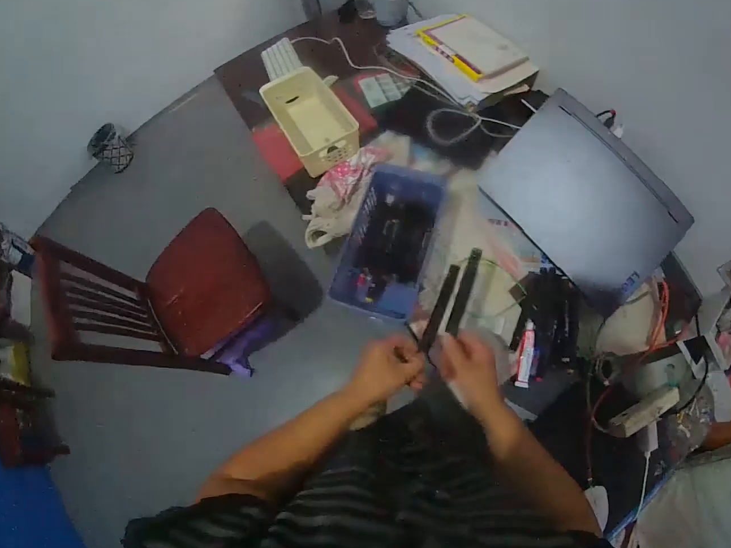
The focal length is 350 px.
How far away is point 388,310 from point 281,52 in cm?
87.4

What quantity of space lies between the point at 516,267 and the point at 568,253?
10.0cm

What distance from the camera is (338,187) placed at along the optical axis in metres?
0.648

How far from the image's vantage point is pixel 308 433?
0.361 m

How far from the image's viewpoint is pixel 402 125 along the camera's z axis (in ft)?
2.438

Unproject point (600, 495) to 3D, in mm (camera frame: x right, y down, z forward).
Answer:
(402, 396, 414)

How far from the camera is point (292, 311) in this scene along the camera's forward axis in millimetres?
1537

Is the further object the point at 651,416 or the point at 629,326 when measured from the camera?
the point at 629,326

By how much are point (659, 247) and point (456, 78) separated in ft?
1.801

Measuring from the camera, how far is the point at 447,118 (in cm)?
68.7

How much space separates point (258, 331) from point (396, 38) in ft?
3.647

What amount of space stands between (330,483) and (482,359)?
246mm

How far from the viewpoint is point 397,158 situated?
0.668m

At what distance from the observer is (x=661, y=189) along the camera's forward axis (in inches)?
16.88

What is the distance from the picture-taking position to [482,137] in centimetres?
66.5

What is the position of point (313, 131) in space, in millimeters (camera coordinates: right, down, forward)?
(-119, -314, 725)

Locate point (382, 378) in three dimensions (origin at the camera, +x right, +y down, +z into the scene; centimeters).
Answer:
(1.9, 12.3, 39.9)

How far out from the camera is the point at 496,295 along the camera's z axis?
1.907ft

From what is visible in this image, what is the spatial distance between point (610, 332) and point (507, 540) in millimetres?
468

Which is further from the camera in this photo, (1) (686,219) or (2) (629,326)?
(2) (629,326)
